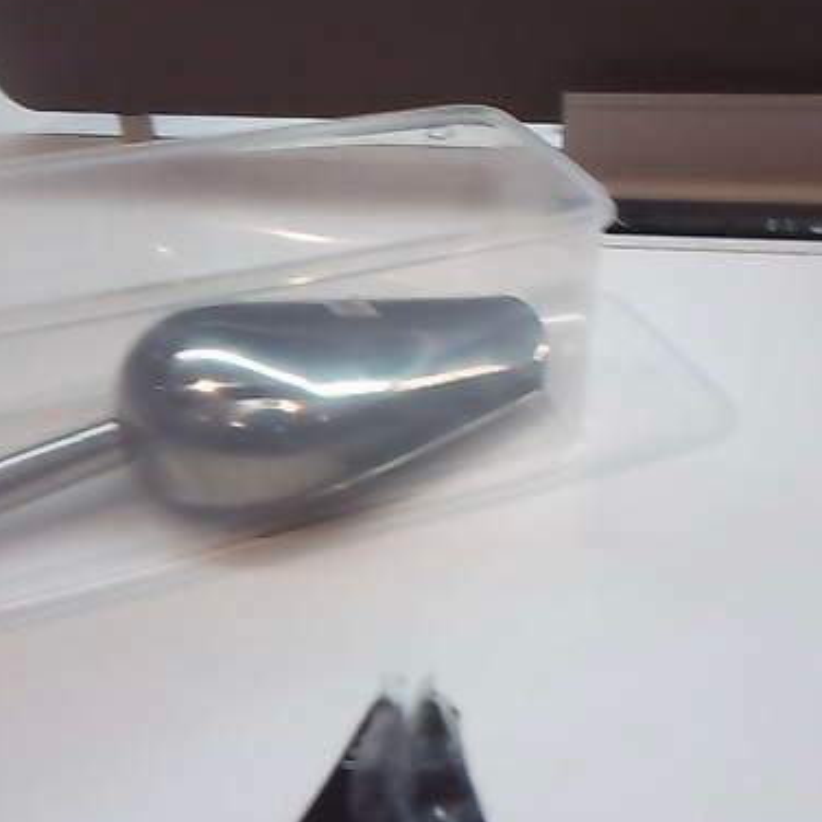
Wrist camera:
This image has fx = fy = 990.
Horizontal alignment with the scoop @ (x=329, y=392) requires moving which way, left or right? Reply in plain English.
For alignment with the scoop @ (x=329, y=392), the direction of travel is left.
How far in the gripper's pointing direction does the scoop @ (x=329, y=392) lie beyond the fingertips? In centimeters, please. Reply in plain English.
The axial distance from the jaws to the scoop @ (x=329, y=392) is 22.8cm.
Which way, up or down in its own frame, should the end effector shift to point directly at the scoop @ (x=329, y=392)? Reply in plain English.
In the gripper frame, the vertical direction toward the scoop @ (x=329, y=392) is down.
